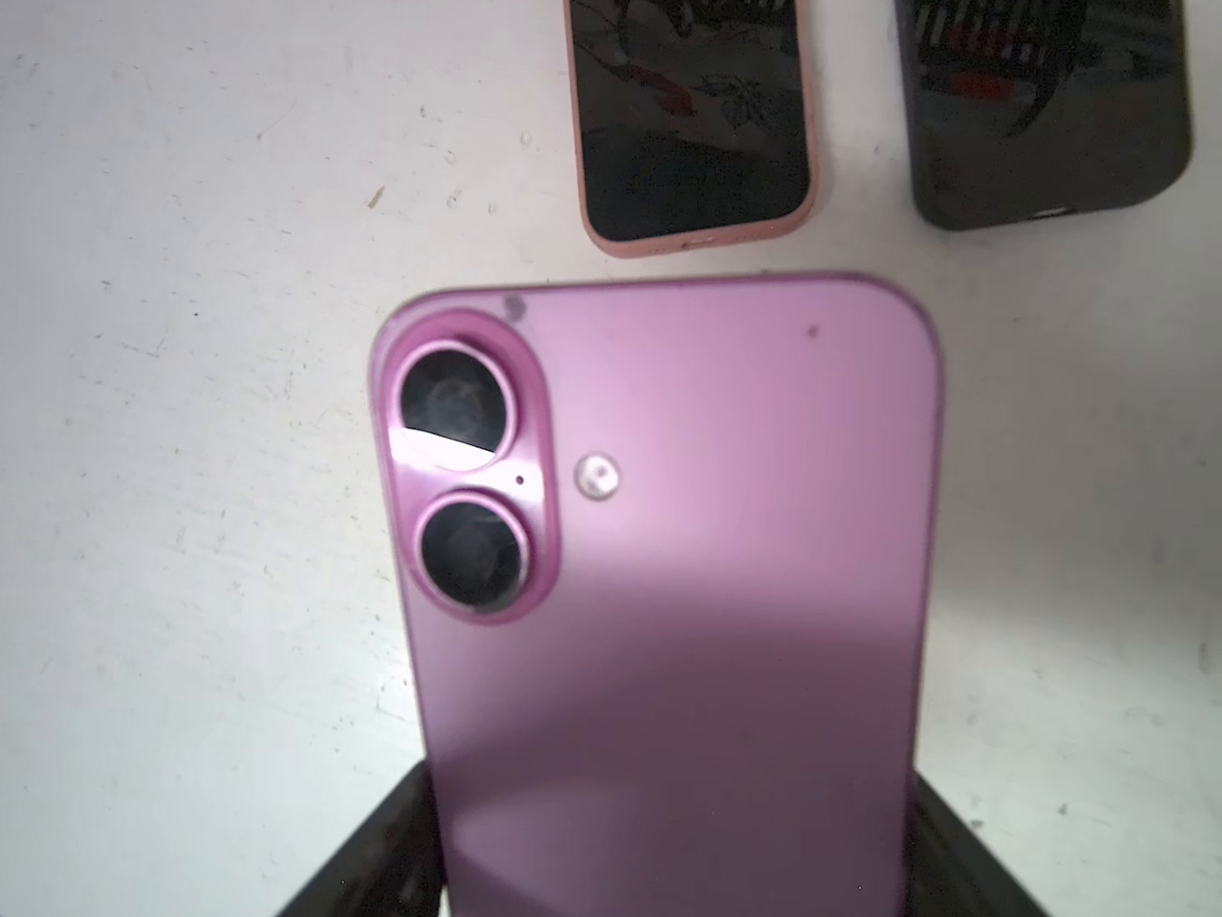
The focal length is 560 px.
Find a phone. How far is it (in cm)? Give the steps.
Pixel: (682, 580)
Endpoints: (406, 624), (924, 624)
Apparent span = 924 - 406 = 518 px
True span ≈ 6.7 cm
Depth = focal length · true span / apparent span = 560 · 6.7 / 518 = 7.2 cm
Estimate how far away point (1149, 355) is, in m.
0.165
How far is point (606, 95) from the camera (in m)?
0.177
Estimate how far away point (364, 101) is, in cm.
19.7
